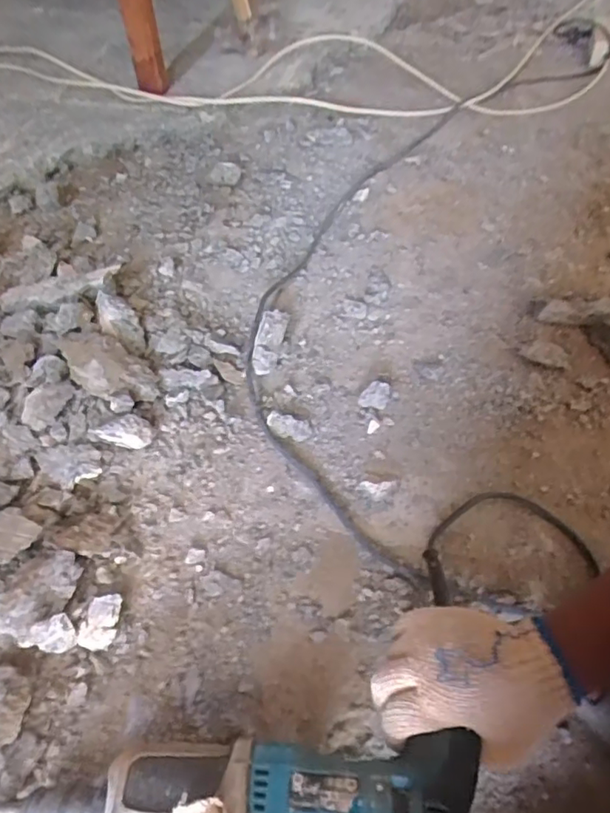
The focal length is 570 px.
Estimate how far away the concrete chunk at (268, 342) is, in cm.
79.7
